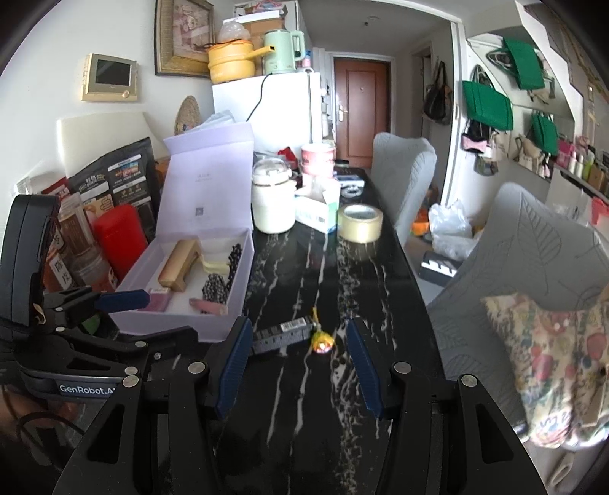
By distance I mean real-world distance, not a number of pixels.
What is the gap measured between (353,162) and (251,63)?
3.252 meters

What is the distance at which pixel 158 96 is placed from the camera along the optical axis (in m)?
0.599

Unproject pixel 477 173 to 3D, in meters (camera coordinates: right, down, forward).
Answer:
(1.502, -0.735, 1.457)

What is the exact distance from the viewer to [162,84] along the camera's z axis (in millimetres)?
598

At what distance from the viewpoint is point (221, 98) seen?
869mm

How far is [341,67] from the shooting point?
2.759 m

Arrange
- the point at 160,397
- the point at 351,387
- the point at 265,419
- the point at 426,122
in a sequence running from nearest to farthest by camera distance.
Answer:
the point at 160,397, the point at 265,419, the point at 351,387, the point at 426,122

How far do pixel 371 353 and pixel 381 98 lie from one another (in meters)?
4.155

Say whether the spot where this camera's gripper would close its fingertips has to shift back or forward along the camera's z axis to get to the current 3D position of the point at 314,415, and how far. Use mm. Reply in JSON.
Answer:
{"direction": "forward", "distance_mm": 90}

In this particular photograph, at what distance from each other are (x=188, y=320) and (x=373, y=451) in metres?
0.277

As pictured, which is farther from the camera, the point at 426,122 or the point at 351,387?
the point at 426,122

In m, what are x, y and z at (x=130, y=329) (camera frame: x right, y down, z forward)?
(-0.280, 0.116, 0.301)

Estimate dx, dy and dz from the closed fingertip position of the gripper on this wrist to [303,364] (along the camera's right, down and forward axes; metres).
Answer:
(0.004, 0.096, 0.147)

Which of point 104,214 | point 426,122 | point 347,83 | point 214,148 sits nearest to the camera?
point 104,214

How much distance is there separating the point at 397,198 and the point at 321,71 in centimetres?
337.9

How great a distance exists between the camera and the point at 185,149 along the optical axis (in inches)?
19.10

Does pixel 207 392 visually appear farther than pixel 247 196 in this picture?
No

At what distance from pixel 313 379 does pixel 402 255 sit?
0.317 meters

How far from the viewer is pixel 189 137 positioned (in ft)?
1.496

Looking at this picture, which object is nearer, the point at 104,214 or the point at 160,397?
the point at 160,397

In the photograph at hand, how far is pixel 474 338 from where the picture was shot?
13.29 inches

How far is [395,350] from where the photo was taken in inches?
11.08

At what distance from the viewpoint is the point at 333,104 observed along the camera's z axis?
121.07 inches

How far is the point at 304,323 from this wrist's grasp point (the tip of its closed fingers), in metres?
0.176

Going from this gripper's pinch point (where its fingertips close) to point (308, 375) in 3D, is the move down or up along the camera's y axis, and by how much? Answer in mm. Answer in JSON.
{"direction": "down", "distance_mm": 106}

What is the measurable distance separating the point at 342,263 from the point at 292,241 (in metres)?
0.129

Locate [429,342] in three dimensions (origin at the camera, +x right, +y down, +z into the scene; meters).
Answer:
(0.186, 0.118, 0.285)
